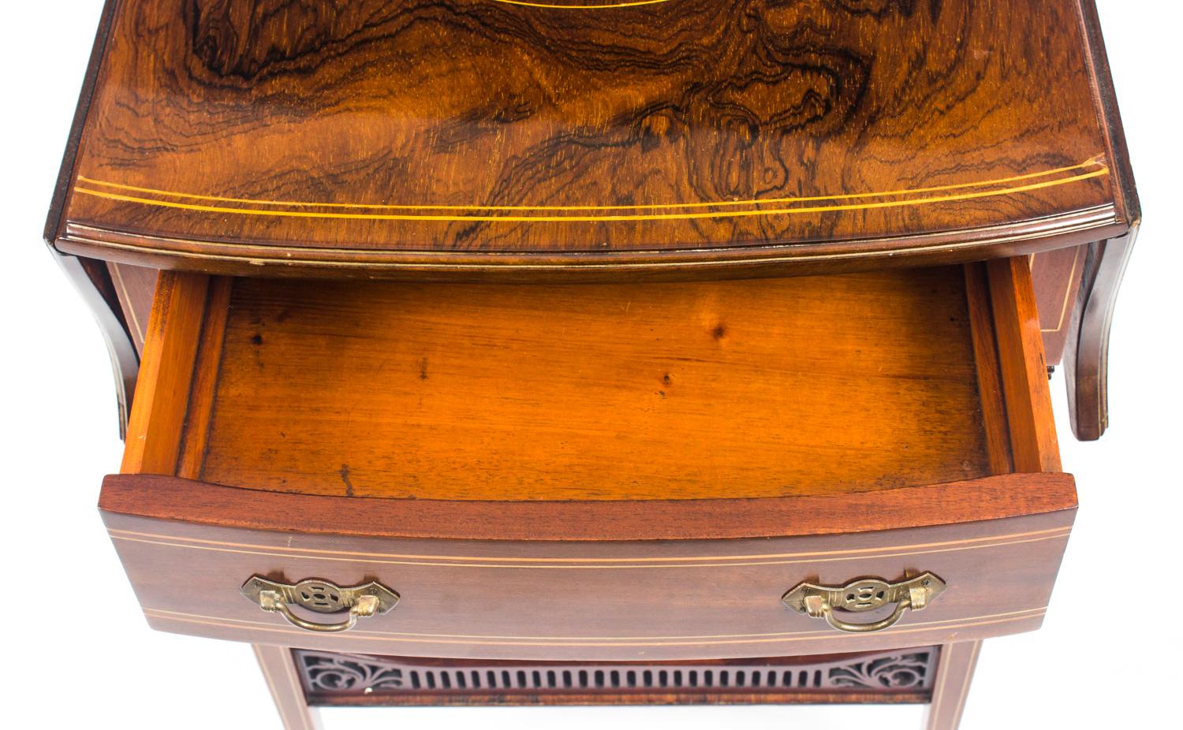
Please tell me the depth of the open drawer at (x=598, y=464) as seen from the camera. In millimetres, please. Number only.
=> 1260
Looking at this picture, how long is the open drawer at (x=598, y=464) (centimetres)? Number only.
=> 52.0
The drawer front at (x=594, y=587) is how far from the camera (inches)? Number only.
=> 44.8
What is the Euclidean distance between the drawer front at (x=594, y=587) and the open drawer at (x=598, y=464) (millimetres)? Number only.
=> 136
